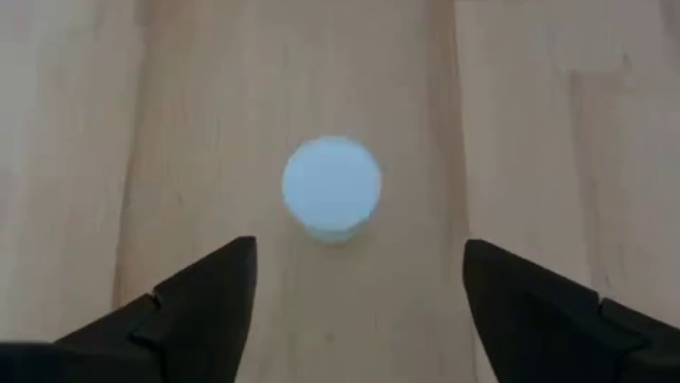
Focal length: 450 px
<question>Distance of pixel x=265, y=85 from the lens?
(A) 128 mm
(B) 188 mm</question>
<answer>(B)</answer>
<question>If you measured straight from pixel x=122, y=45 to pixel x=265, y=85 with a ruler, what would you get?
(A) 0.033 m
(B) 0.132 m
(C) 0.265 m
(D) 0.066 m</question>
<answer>(D)</answer>
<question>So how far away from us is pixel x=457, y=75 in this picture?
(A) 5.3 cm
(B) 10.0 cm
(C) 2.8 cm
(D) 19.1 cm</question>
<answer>(D)</answer>
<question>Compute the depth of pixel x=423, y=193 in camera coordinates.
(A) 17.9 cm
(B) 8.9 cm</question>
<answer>(A)</answer>
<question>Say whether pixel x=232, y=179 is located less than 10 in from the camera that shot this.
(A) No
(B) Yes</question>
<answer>(B)</answer>
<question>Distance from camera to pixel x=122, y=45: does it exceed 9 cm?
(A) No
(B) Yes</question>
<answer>(B)</answer>
